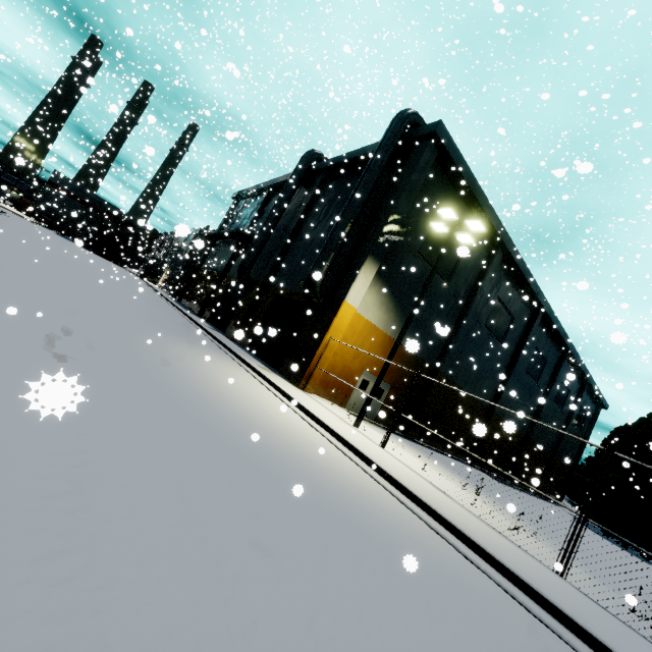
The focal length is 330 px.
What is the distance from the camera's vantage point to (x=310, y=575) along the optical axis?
3264 mm

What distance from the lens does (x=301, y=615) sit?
2.71m

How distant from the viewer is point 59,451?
123 inches

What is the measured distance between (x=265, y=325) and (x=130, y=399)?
58.5 feet

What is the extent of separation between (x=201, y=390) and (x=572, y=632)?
314 inches

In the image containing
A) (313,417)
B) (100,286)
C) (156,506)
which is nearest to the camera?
(156,506)

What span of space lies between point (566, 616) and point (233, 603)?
18.9 ft

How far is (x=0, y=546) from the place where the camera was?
2.01 m

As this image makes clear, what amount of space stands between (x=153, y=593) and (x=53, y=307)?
8.57 meters

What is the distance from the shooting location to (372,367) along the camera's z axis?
19.3 meters

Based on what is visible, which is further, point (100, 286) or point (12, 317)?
point (100, 286)

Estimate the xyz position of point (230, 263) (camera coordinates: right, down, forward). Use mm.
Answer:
(-9578, -6300, 32781)

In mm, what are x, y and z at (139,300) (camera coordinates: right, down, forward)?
(-11854, -1647, 20672)

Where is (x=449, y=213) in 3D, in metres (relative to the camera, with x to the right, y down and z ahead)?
(5.19, -4.72, 13.68)

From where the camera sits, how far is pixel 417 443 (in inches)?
873

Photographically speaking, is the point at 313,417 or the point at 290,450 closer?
the point at 290,450

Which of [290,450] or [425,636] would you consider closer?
[425,636]

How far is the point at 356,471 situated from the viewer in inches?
312

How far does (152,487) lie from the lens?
3.32 m

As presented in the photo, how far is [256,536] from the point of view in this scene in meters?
3.40

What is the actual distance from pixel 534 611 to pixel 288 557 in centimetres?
455

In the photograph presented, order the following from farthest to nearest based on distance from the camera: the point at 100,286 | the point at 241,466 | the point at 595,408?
the point at 595,408 > the point at 100,286 > the point at 241,466

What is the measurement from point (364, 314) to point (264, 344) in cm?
751
